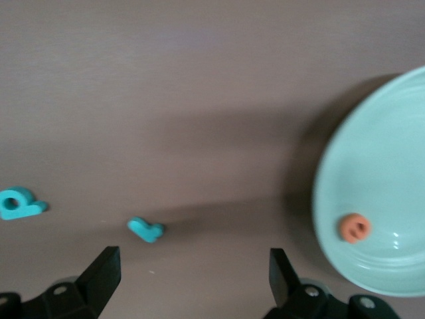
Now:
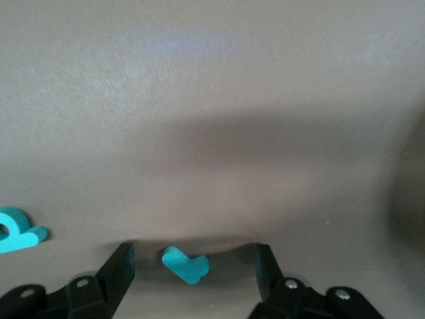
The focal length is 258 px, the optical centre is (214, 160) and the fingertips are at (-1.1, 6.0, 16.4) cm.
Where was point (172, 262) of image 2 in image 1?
[136, 228]
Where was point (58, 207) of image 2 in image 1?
[57, 186]
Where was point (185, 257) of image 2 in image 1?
[146, 224]
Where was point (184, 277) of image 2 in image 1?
[144, 237]
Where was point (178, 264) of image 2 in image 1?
[140, 229]
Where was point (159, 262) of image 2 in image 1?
[126, 227]
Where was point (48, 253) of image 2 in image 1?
[46, 220]
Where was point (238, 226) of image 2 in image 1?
[188, 202]
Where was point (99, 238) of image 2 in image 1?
[87, 210]
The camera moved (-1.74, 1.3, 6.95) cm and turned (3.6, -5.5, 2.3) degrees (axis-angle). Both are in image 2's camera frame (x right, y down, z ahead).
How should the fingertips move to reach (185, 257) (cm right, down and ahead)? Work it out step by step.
Same point in image 1: (146, 224)
Lens distortion: small
Corrected for the turn = (146, 224) rotated by (-3.6, 5.5, -2.3) degrees = (174, 242)
Disparity in y = 242 - 257 = -15 px
Pixels from centre = 242 - 160 = 82 px
Depth = (focal length * move down - pixels from centre * move ahead) / disparity = (258 * 1.3 - 82 * 6.95) / (-15) = (335.4 - 569.9) / (-15) = -234.5 / (-15) = 15.6 cm
Right of the camera = (x - centre x) * depth / focal length = (185 - 214) * 15.6 / 258 = -1.8 cm
Down from the camera = (y - centre y) * depth / focal length = (257 - 160) * 15.6 / 258 = 5.9 cm
Offset = (right, down, depth) - fingertips = (-1.8, 5.9, 15.6) - (-1.1, 6.0, 16.4) = (-0.7, -0.1, -0.8) cm
Between the fingers? yes
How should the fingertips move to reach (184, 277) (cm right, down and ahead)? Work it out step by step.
Same point in image 1: (144, 237)
Lens distortion: small
Corrected for the turn = (144, 237) rotated by (-3.6, 5.5, -2.3) degrees = (172, 255)
Disparity in y = 255 - 277 = -22 px
Pixels from centre = 255 - 160 = 95 px
Depth = (focal length * move down - pixels from centre * move ahead) / disparity = (258 * 1.3 - 95 * 6.95) / (-22) = (335.4 - 660.25) / (-22) = -324.85 / (-22) = 14.8 cm
Right of the camera = (x - centre x) * depth / focal length = (184 - 214) * 14.8 / 258 = -1.7 cm
Down from the camera = (y - centre y) * depth / focal length = (277 - 160) * 14.8 / 258 = 6.7 cm
Offset = (right, down, depth) - fingertips = (-1.7, 6.7, 14.8) - (-1.1, 6.0, 16.4) = (-0.6, 0.7, -1.6) cm
Between the fingers? yes
